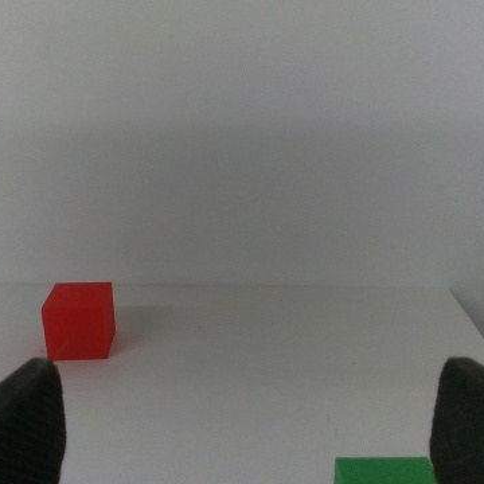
Give the depth of the red cube seen at (78, 321) relative to the camera. Give it in centimetres. Roughly is fine.
51
Determine whether the red cube seen at (78, 321) is narrower than 3 centimetres. True or false?
false
